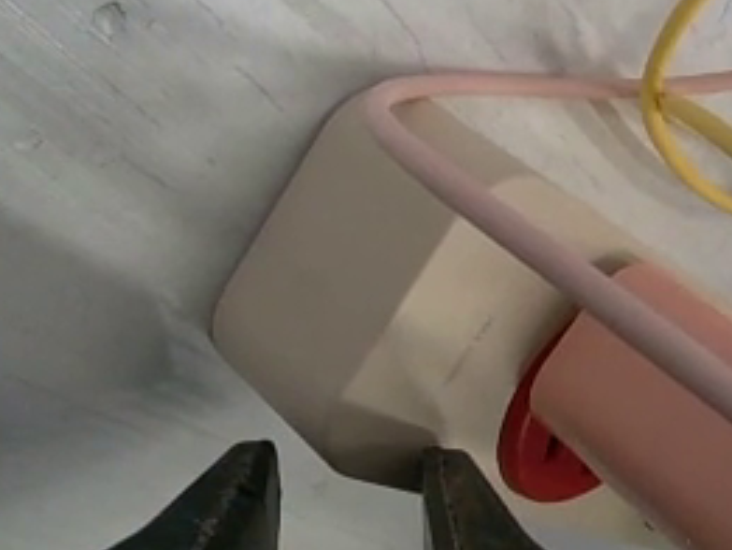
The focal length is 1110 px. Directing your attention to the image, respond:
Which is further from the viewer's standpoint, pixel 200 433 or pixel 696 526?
pixel 200 433

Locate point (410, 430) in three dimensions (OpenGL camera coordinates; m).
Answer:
(0.006, -0.020, -0.142)

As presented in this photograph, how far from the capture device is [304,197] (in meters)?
0.144

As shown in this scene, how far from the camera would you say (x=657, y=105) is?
17.3cm

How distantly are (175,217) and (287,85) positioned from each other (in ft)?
0.072

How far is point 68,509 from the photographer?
0.155 m

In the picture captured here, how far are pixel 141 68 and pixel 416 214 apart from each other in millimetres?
36

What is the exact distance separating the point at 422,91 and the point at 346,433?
4.8 cm

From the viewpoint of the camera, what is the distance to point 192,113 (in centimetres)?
13.6

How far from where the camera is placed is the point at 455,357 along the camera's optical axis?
0.141 metres

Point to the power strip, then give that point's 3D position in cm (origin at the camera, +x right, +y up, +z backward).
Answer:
(351, 324), at (-0.2, -0.6, -13.5)

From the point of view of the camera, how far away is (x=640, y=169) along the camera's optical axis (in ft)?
0.627

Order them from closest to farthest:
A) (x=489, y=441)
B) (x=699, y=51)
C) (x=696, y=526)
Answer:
1. (x=696, y=526)
2. (x=489, y=441)
3. (x=699, y=51)

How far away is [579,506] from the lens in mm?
179

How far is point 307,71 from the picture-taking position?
0.467 feet

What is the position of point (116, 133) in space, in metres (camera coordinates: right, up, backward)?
(-0.029, 0.016, -0.131)

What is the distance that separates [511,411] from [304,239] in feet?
0.124

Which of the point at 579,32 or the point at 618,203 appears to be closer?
the point at 579,32
